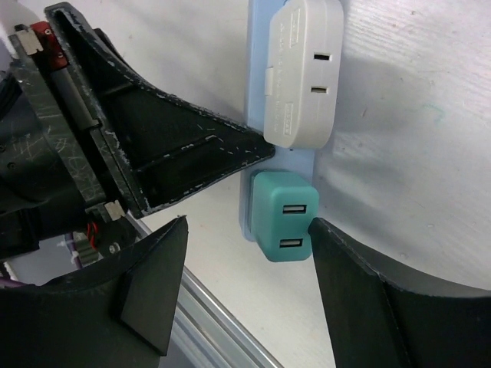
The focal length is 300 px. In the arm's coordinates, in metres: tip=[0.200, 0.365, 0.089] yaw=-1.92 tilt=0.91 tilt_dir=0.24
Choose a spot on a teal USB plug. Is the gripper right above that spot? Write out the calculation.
Teal USB plug: pixel (285, 217)
Where the gripper would land: (261, 220)
Gap right in the image ≈ 0.013 m
Gap up in the image ≈ 0.004 m
Image right, in the arm's axes = (cos(yaw), sin(yaw)) = (cos(-1.92), sin(-1.92)) = (-0.342, -0.940)
Image up, in the arm's axes = (-sin(yaw), cos(yaw)) = (0.940, -0.342)
Move = gap right × image right + gap up × image up = 0.013 × (-0.342, -0.940) + 0.004 × (0.940, -0.342) = (-0.001, -0.014) m
New position = tip + move = (0.200, 0.365) + (-0.001, -0.014) = (0.199, 0.351) m
Distance to move = √((-0.001)² + (-0.014)²) = 0.014 m
Lined up (within 0.02 m)? 0.014 < 0.02, so yes
